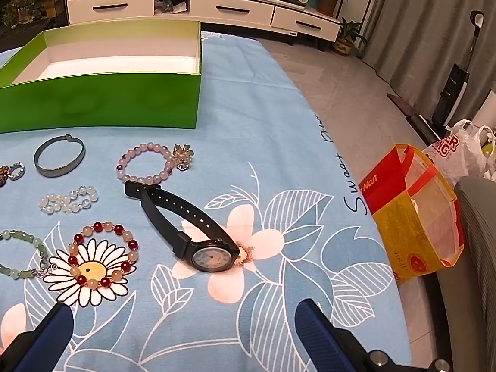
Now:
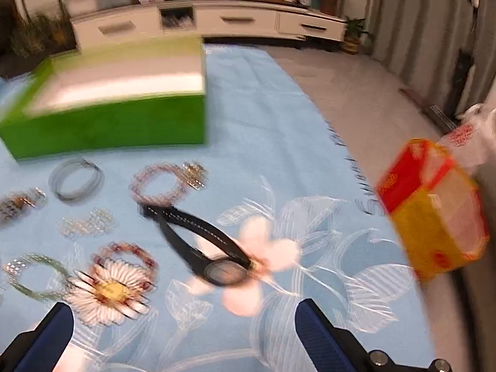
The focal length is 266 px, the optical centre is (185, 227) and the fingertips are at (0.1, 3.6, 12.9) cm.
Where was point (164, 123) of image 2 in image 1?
[155, 103]
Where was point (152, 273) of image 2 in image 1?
[134, 255]
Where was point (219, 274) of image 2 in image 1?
[205, 260]
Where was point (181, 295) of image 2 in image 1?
[164, 278]
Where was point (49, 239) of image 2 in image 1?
[29, 215]
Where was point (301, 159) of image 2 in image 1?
[290, 152]
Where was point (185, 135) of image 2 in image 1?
[175, 117]
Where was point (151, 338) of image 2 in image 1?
[131, 322]
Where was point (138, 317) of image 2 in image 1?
[117, 300]
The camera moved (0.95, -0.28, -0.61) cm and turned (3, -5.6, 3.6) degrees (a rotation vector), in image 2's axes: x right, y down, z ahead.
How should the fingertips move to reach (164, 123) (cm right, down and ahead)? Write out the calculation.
Same point in image 1: (155, 103)
Lens distortion: too large to triangulate
Depth: about 27.4 cm
Right of the camera: about -2.3 cm
Down from the camera: about -11.3 cm
Offset = (right, down, depth) - fingertips = (-2.3, -11.3, 27.4) - (0.1, 3.6, 12.9) = (-2.4, -14.9, 14.5) cm
Between the fingers? no
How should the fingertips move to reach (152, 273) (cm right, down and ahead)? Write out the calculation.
Same point in image 1: (134, 255)
Lens distortion: too large to triangulate
Depth: about 21.8 cm
Right of the camera: about -2.8 cm
Down from the camera: about 3.9 cm
Offset = (right, down, depth) - fingertips = (-2.8, 3.9, 21.8) - (0.1, 3.6, 12.9) = (-2.9, 0.3, 8.9) cm
Between the fingers? no
